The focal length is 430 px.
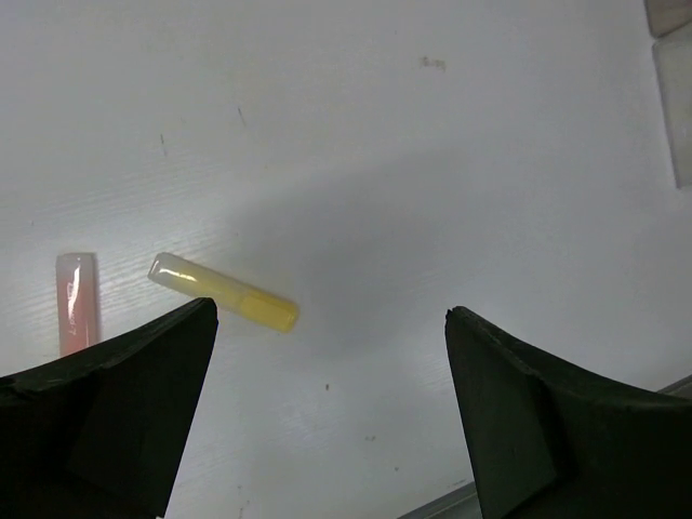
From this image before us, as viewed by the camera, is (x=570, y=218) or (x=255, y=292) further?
(x=570, y=218)

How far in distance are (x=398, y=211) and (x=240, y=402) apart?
0.689 feet

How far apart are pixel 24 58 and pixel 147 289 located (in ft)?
0.610

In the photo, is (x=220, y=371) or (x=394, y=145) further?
(x=394, y=145)

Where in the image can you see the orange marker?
(77, 301)

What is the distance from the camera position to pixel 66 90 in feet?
1.015

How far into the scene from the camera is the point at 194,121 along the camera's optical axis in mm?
331

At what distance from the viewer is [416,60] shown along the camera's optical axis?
1.221 feet

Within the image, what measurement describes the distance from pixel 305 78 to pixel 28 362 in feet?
1.004

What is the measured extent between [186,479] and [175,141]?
27.1 centimetres

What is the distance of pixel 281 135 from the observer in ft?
1.140

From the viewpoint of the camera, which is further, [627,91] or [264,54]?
[627,91]

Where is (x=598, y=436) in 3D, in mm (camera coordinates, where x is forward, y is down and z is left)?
(59, 24, -35)

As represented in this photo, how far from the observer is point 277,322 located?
342mm

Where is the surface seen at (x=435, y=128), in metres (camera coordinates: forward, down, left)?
(0.379, -0.121, -0.080)

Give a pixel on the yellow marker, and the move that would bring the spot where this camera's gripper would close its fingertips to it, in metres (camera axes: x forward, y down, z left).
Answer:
(224, 291), offset (0.181, 0.005, 0.089)

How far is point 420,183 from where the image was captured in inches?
14.88

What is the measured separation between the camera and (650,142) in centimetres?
43.6

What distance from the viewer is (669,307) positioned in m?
0.452
